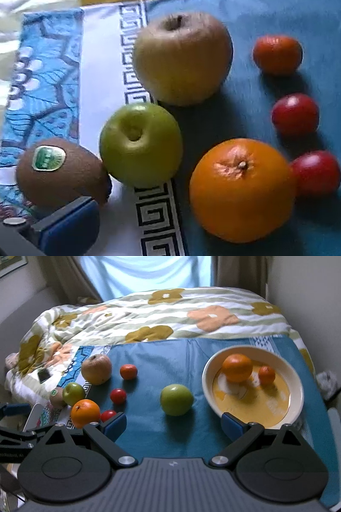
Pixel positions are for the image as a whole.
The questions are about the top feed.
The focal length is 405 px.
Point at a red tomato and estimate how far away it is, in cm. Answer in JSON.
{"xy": [316, 173], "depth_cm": 24.1}
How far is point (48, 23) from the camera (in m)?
0.372
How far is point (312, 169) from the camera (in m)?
0.242
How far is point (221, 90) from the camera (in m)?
0.316
